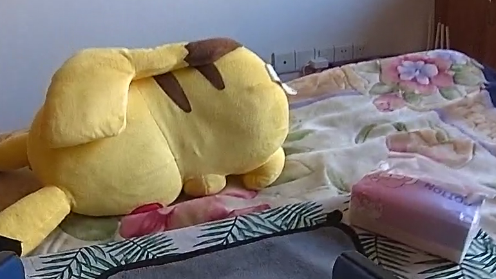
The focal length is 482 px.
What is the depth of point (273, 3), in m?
1.66
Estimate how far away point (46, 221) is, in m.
0.60
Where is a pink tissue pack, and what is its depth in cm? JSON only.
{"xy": [416, 208], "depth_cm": 49.1}
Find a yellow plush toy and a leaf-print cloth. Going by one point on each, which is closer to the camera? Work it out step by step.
Yellow plush toy: pixel (165, 130), depth ≈ 66.5 cm
Leaf-print cloth: pixel (55, 273), depth ≈ 54.1 cm
Compare the depths: 54.1 < 66.5
Closer to the camera: leaf-print cloth
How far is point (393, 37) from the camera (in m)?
1.79
